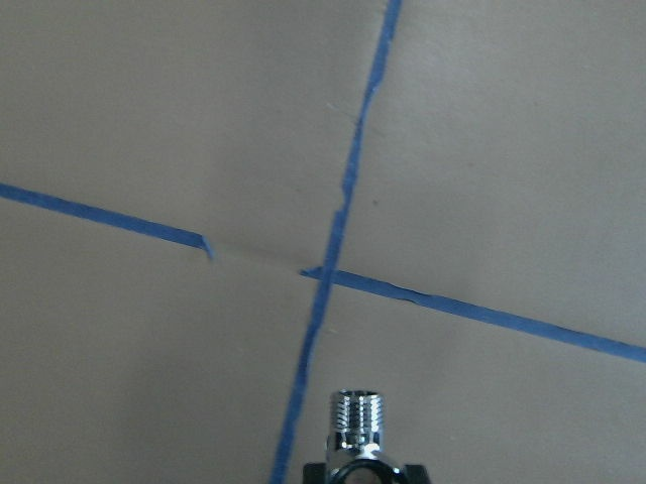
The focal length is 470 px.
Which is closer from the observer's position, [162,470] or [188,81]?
[162,470]

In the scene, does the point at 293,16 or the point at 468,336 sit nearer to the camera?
the point at 468,336

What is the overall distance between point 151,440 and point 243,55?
276mm

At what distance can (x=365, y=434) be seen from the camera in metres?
0.156

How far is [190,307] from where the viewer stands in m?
0.322

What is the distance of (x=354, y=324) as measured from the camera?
0.320 meters

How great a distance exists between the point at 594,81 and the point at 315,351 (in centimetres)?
27.8

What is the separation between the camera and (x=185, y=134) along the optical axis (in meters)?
0.334

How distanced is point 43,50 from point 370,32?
239mm

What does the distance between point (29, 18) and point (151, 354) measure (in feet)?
0.861

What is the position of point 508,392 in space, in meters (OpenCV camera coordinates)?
(0.124, 0.103, 0.316)

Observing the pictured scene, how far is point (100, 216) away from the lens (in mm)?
329

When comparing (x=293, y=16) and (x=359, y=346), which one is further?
(x=293, y=16)

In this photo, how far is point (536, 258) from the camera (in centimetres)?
32.5

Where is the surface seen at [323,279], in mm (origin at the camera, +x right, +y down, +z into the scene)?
(-1, 27, 323)

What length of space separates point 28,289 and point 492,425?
1.086 ft

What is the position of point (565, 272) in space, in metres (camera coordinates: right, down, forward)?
(0.168, 0.022, 0.324)

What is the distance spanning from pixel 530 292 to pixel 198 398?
239mm

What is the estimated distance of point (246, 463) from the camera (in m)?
0.312

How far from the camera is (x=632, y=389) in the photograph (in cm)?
31.6

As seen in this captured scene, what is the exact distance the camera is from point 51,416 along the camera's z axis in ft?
1.037
